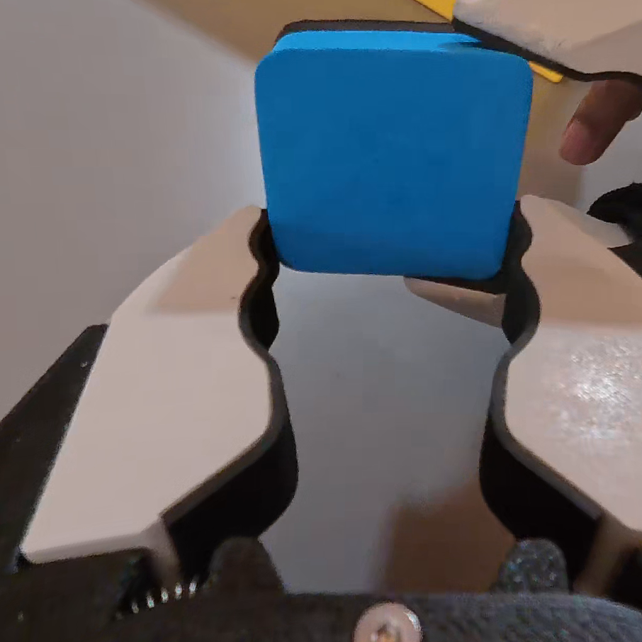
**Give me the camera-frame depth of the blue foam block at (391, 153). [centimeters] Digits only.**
10.5

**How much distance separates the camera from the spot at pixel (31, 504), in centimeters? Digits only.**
7.3

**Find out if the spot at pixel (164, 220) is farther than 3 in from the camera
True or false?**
True.

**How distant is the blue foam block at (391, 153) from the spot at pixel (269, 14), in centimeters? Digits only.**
22.5

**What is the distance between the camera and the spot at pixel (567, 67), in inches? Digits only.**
3.6

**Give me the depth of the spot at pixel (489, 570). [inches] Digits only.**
7.0

